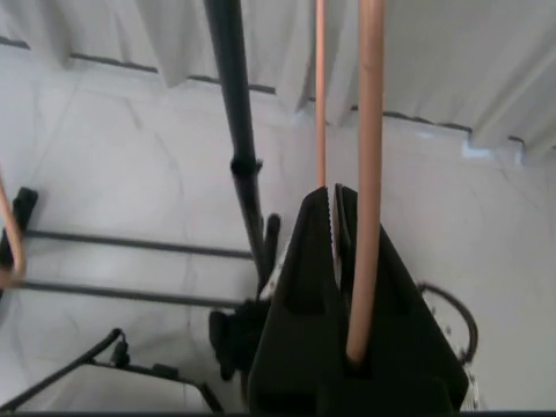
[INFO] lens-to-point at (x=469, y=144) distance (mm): 1225
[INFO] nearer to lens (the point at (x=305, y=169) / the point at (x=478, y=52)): point at (x=478, y=52)
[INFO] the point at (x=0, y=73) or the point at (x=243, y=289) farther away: point at (x=0, y=73)
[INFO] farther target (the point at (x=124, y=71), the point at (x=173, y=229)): point at (x=124, y=71)
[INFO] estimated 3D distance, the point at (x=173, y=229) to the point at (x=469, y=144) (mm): 996
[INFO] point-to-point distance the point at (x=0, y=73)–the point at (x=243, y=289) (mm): 1081
